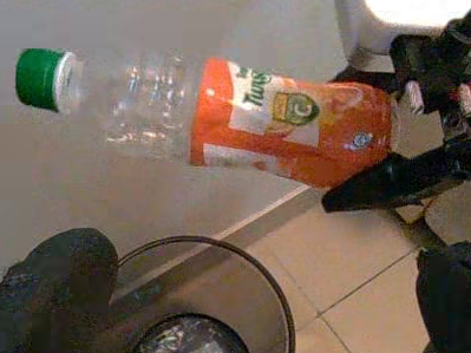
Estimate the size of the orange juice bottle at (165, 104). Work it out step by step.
Actual span ~ 17.8 cm
Opposite edges: (17, 79), (391, 143)
Span in pixels = sqrt((391 - 17)**2 + (143 - 79)**2) = 379 px
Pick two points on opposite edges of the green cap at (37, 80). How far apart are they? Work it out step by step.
Actual span ~ 2.7 cm
Opposite edges: (34, 105), (42, 48)
Span in pixels = sqrt((42 - 34)**2 + (105 - 48)**2) = 58 px
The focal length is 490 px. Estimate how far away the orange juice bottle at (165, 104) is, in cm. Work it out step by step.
Depth = focal length * actual span / span in pixels = 490 * 17.8 / 379 = 23.0 cm
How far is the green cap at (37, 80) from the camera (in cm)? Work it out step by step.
Depth = focal length * actual span / span in pixels = 490 * 2.7 / 58 = 22.8 cm
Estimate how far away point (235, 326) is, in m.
0.744
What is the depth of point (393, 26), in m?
0.157
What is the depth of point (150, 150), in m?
0.241
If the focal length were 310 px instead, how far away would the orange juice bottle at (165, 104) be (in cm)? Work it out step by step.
Depth = focal length * actual span / span in pixels = 310 * 17.8 / 379 = 14.6 cm
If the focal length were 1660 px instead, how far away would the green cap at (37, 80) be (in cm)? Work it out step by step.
Depth = focal length * actual span / span in pixels = 1660 * 2.7 / 58 = 77.3 cm
